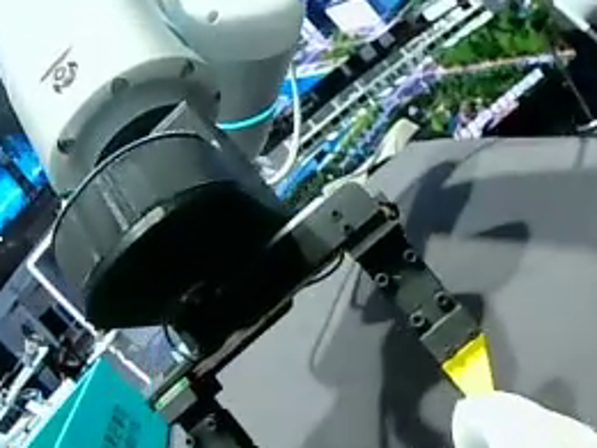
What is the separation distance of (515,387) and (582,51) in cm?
251.4

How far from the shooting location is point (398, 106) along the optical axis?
7.366 feet

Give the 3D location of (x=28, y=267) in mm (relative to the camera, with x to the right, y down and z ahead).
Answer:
(-3300, 392, 5245)

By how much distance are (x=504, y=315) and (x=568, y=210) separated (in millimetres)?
119

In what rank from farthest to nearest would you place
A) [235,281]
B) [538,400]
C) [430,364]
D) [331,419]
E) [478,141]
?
[478,141] > [331,419] > [430,364] > [538,400] > [235,281]

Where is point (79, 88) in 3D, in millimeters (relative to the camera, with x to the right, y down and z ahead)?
(-96, -60, 190)

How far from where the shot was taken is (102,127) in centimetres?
20.0

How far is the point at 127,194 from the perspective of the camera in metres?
0.132

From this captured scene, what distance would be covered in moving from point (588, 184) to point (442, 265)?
159 mm

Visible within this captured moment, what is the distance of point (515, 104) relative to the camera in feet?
7.446

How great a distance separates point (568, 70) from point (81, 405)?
2.555 metres

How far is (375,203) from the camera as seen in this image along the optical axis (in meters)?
0.180

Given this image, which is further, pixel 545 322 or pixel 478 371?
pixel 545 322

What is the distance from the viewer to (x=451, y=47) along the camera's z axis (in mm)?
2270

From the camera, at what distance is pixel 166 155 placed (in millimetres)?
140

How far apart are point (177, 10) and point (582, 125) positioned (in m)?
2.424

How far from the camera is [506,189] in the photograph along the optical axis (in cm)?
47.3

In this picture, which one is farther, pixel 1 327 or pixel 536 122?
pixel 1 327

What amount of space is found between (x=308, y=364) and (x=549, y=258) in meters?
0.267

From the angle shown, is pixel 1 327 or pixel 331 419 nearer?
pixel 331 419

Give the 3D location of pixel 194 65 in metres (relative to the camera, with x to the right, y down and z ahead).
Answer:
(-0.050, -0.074, 0.216)

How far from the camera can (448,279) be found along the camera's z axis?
0.418 metres

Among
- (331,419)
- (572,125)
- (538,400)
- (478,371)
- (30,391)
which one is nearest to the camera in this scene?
(478,371)
